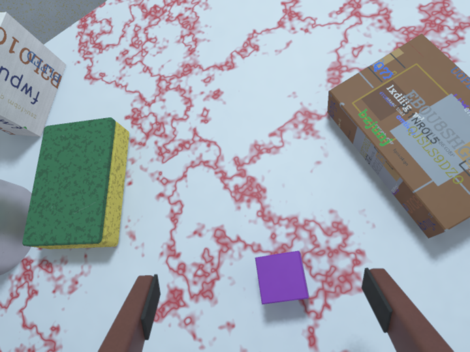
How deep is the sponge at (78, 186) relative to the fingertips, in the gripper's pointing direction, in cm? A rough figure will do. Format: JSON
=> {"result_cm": 12}
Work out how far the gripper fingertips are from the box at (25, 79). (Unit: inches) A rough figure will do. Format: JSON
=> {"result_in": 11}
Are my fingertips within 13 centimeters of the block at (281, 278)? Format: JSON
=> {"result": true}
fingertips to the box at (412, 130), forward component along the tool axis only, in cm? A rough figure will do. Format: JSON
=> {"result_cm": 8}
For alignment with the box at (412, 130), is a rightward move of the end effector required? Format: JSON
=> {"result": true}
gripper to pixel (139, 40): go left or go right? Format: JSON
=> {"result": "left"}
